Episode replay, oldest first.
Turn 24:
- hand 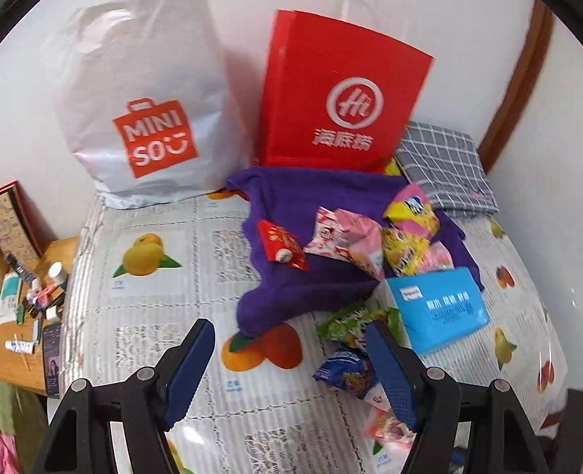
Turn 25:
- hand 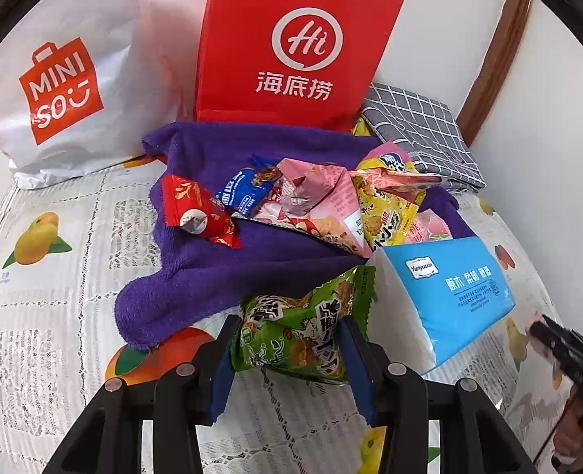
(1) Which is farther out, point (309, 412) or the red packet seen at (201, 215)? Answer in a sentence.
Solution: Given point (309, 412) and the red packet seen at (201, 215), the farther one from the lens is the red packet seen at (201, 215).
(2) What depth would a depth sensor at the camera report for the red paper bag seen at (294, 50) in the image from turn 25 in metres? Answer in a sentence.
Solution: The range from the camera to the red paper bag seen at (294, 50) in the image from turn 25 is 0.230 m.
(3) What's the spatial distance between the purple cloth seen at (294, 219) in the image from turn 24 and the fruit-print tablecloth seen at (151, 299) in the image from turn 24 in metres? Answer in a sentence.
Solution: The distance of the purple cloth seen at (294, 219) in the image from turn 24 from the fruit-print tablecloth seen at (151, 299) in the image from turn 24 is about 0.218 m.
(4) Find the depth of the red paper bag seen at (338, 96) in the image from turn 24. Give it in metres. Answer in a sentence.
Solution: The distance between the lens and the red paper bag seen at (338, 96) in the image from turn 24 is 0.303 m.
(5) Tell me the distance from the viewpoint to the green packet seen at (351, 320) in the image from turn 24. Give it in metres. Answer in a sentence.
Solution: From the look of it, the green packet seen at (351, 320) in the image from turn 24 is 0.234 m from the camera.
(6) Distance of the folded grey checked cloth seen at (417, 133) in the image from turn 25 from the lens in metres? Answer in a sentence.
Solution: The folded grey checked cloth seen at (417, 133) in the image from turn 25 has a depth from the camera of 0.385 m.
